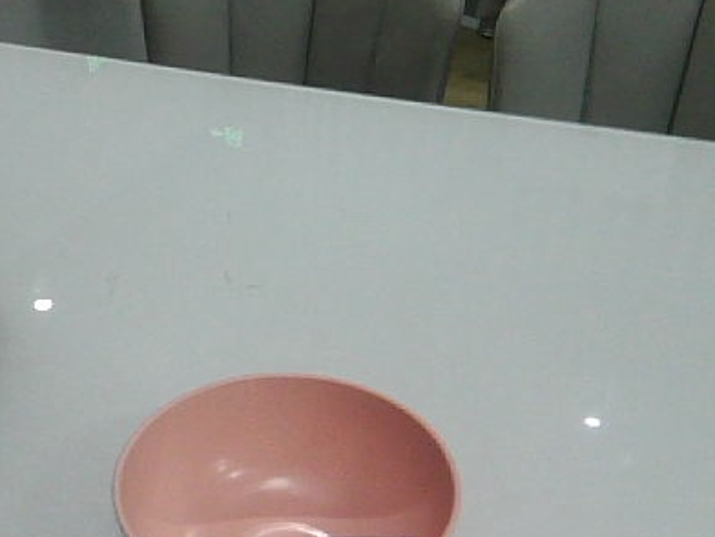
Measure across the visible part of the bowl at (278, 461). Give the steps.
Real span ≈ 13.3 cm
Edges: (115, 488), (456, 488)
Span in pixels = 456 - 115 = 341 px
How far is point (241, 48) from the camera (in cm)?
113.8
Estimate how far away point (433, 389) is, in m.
0.49
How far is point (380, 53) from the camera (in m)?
1.07
